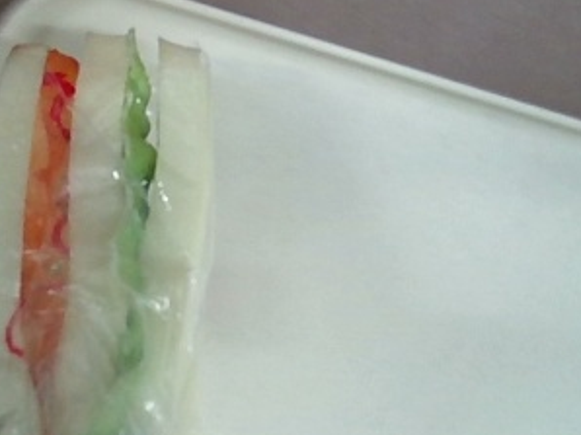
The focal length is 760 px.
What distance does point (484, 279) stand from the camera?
28.3cm

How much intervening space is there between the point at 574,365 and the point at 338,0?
16.4 cm

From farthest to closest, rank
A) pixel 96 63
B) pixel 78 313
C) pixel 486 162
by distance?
pixel 486 162
pixel 96 63
pixel 78 313

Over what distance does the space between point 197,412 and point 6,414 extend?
15.6cm

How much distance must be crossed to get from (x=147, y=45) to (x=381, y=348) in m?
0.137

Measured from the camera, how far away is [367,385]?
0.288 metres

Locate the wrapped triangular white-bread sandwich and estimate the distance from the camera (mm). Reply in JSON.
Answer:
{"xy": [90, 270], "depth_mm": 141}

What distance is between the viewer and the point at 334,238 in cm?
26.7

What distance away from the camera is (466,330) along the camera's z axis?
0.288 metres

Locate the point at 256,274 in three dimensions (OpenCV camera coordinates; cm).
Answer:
(-1.2, 1.9, 26.5)

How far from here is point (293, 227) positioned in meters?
0.262

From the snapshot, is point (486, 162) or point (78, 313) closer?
point (78, 313)

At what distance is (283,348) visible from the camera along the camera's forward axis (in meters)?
0.276

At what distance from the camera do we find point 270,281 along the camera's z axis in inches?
10.51

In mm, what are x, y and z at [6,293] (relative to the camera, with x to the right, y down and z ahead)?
(-53, 14, 138)

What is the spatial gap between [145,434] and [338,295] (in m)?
0.148

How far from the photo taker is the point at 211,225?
256 millimetres

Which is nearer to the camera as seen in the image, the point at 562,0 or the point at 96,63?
the point at 96,63
